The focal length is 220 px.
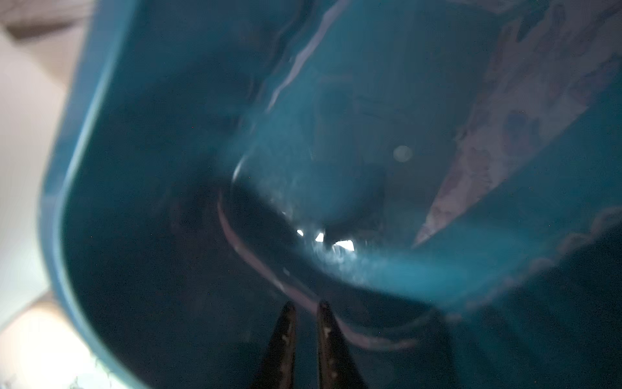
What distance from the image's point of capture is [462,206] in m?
0.103

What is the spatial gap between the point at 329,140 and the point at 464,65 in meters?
0.056

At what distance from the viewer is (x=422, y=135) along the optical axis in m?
0.092

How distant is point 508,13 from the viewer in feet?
0.246

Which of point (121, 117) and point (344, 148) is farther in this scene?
point (344, 148)

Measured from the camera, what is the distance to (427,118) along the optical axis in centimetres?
8.9

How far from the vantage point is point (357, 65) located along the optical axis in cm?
8.1

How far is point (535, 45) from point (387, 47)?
5.2 cm

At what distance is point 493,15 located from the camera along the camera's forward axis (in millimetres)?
75

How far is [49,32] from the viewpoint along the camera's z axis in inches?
3.83

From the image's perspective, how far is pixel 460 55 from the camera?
0.262 ft

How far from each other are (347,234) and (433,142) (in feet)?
0.183

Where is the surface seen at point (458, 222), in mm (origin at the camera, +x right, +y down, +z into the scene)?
(75, 14, 106)

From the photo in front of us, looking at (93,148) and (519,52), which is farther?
(519,52)

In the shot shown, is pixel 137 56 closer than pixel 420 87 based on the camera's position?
Yes

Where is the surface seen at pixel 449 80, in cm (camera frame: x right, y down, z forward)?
(5.5, -3.9, 8.3)

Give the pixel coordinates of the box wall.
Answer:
(370, 340)
